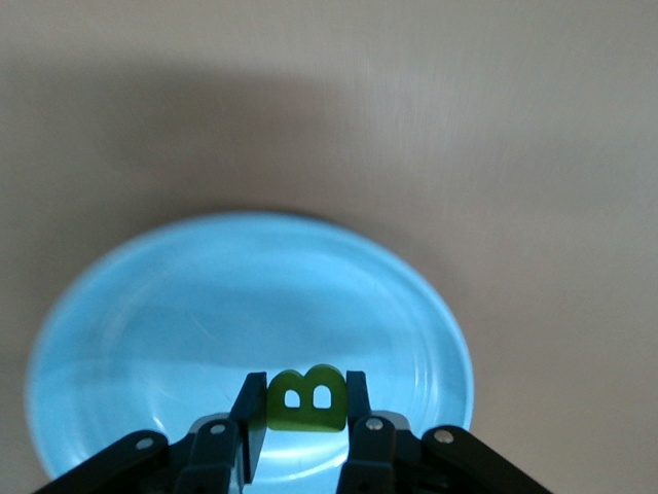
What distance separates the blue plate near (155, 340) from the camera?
17.7 cm.
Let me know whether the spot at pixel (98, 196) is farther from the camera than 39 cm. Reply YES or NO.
NO.
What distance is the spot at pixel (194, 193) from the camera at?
16.5 cm.
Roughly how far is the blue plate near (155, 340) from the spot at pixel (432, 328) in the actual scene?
12.3 cm.
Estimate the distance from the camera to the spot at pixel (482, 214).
17.7 cm.
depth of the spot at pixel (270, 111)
15.7 cm.
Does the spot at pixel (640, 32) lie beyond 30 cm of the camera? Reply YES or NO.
NO.
